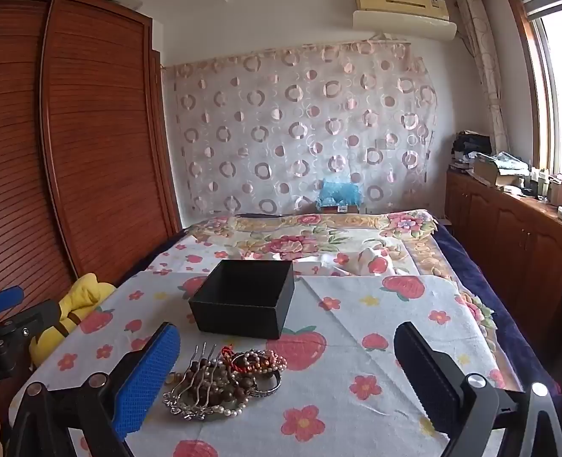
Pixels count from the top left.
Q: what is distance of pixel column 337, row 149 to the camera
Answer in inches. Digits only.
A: 82.1
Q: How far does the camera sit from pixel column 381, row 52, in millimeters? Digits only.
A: 1680
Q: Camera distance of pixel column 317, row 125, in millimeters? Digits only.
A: 2025
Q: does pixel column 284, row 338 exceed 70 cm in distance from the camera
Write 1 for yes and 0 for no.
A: 0
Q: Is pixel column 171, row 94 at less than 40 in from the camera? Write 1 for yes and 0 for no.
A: 0
